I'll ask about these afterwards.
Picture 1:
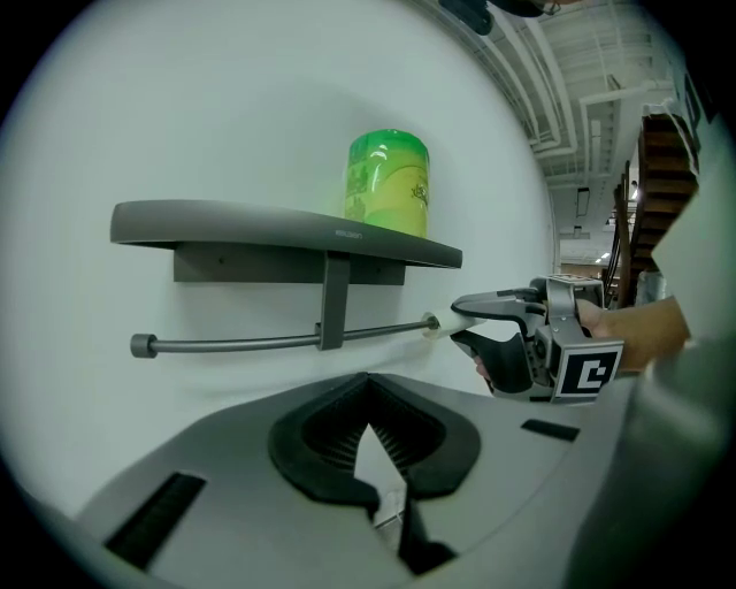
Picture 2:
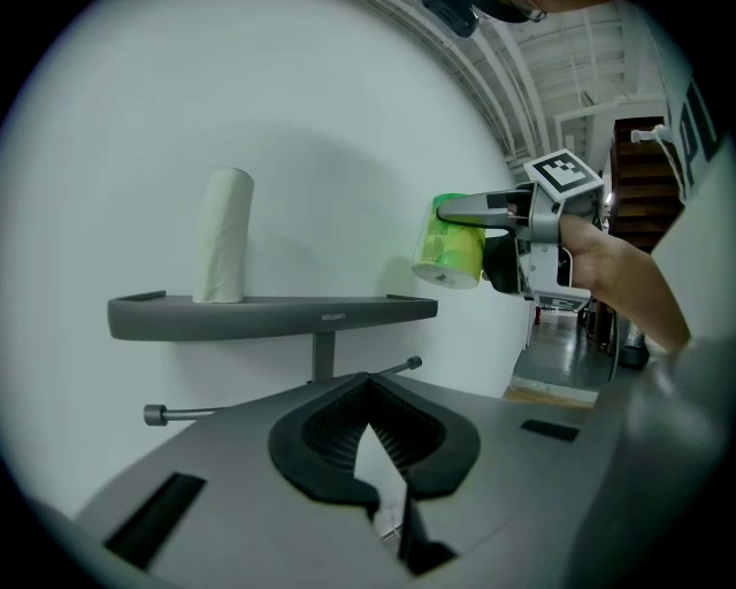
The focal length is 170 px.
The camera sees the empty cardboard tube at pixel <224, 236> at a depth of 97 millimeters.
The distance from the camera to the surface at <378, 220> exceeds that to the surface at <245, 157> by 112 millimeters.
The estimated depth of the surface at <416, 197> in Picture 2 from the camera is 303 millimeters.
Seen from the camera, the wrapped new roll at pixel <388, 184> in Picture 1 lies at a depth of 127 millimeters.
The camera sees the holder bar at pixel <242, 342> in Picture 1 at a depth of 94 millimeters.
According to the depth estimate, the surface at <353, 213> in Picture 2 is 225 millimeters from the camera.
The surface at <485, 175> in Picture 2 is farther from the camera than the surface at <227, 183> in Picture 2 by 490 millimeters.
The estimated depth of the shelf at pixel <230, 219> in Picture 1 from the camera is 66 millimeters.
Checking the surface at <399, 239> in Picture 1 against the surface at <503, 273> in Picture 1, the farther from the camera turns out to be the surface at <503, 273> in Picture 1.
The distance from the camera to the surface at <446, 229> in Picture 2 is 181 millimeters.
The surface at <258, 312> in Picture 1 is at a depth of 157 millimeters.
